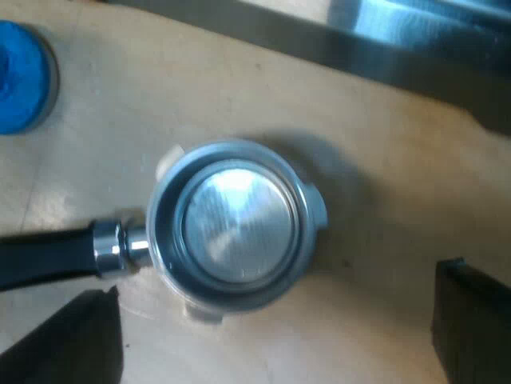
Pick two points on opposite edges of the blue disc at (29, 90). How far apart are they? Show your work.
Actual size ≈ 5.0 cm
Endpoints: (29, 26), (29, 130)
Apparent size = 130 − 26 = 104 px
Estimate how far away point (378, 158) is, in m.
0.19
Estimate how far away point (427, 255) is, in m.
0.19
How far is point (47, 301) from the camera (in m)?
0.22
